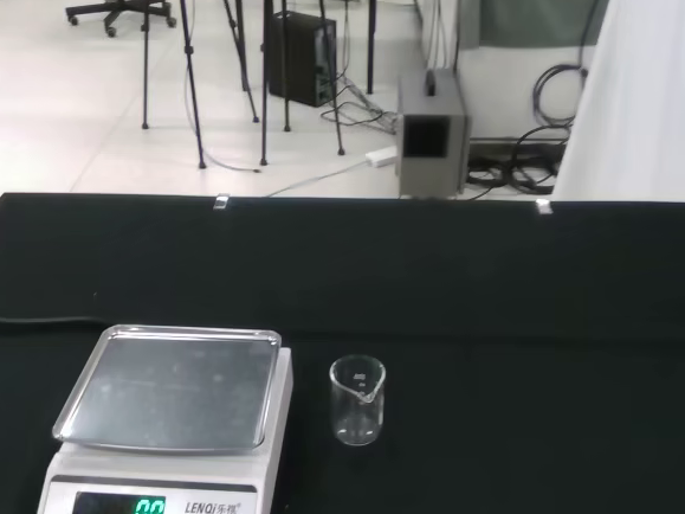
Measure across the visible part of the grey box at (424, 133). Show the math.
Actual span ≈ 23.4 cm
Opposite edges: (396, 133), (470, 133)
Apparent span = 470 - 396 = 74 px
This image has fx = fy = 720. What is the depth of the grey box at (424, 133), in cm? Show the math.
Distance = focal length × actual span / apparent span = 720 × 23.4 / 74 = 227.7 cm
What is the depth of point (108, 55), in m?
3.843
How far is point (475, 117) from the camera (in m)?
2.699
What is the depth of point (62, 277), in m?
0.945
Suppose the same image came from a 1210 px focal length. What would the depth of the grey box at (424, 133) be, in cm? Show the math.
Distance = focal length × actual span / apparent span = 1210 × 23.4 / 74 = 382.6 cm
